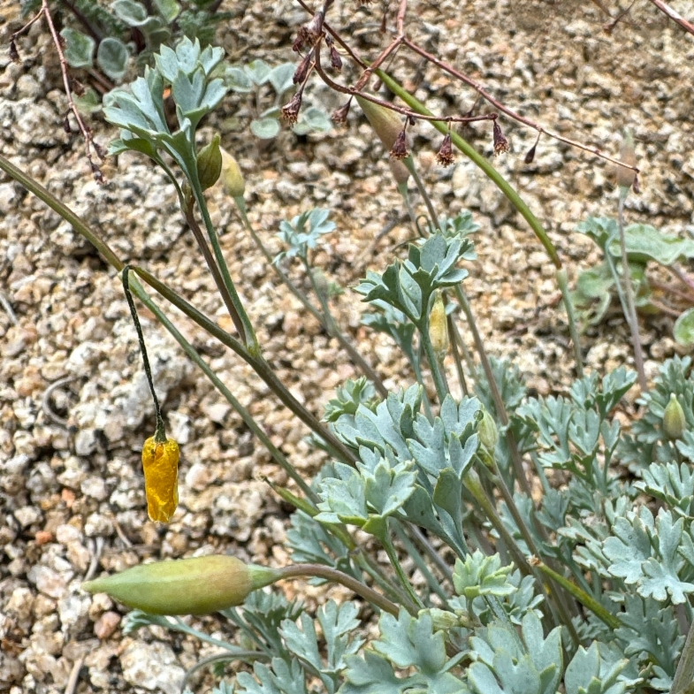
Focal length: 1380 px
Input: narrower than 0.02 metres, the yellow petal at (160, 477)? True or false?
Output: true
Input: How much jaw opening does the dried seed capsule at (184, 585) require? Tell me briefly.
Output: I'd put it at 0.010 metres.
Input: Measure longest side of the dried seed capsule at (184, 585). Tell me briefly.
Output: Roughly 0.036 metres at its longest.
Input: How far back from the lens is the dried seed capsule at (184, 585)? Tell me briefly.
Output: I'd say 0.265 metres.
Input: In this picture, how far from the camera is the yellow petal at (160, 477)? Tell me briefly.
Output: It's 0.318 metres away.
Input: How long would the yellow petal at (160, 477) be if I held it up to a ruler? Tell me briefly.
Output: 0.020 metres or so.
